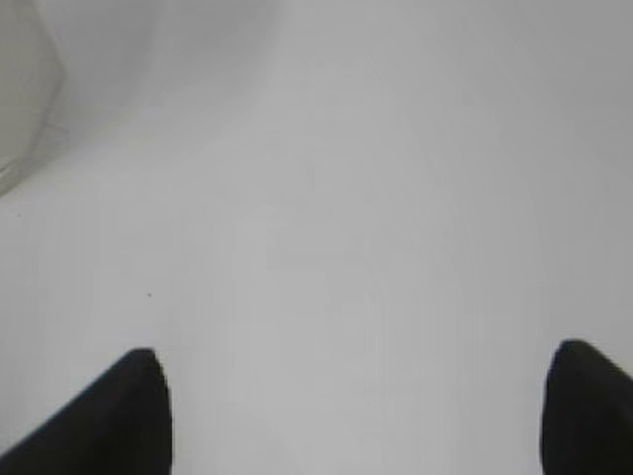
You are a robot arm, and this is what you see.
farther item, the surface at (x=42, y=96) vs the surface at (x=535, y=465): surface at (x=42, y=96)
real distance the surface at (x=212, y=202) to the surface at (x=42, y=96) (centimeters): 13
depth to the surface at (x=389, y=114) (centimeters): 47
the surface at (x=212, y=202) depth estimate (centimeters): 44
the surface at (x=26, y=337) camera range (centimeters): 39
the surface at (x=108, y=16) or the surface at (x=191, y=429) in front: surface at (x=191, y=429)
